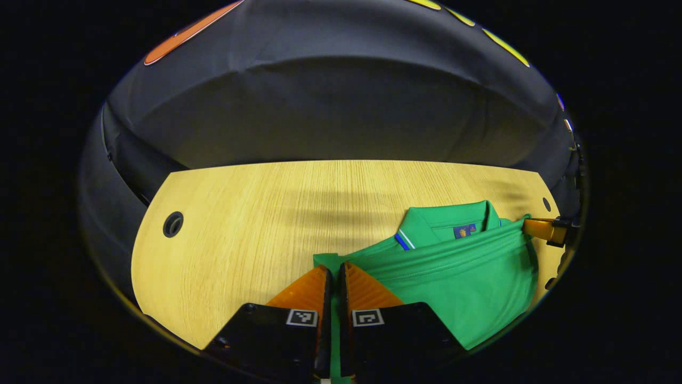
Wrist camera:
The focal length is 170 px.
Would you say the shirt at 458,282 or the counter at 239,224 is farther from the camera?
The counter.
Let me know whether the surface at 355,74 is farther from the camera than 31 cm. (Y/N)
N.
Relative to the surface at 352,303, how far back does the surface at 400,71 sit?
5.3 cm.
